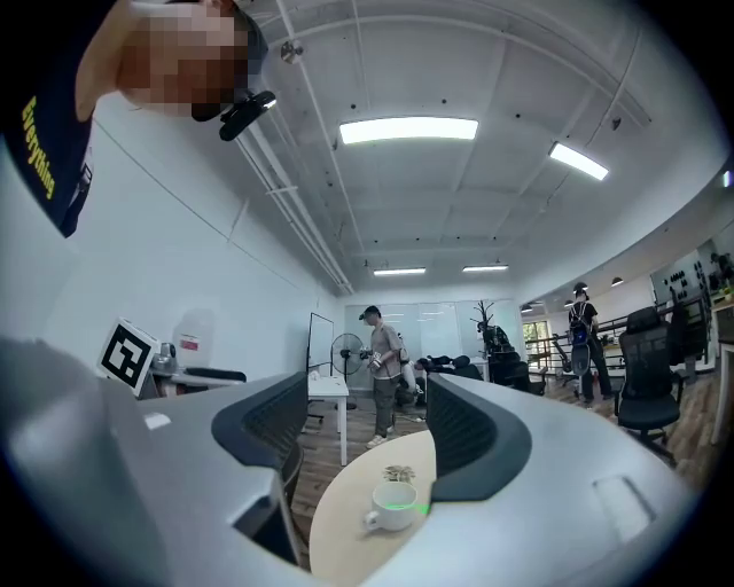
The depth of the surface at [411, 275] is 205 in.
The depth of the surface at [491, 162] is 80 in.
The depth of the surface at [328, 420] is 91 in.
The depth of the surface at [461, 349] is 172 in.
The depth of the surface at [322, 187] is 108 in.
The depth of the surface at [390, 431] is 75 in.
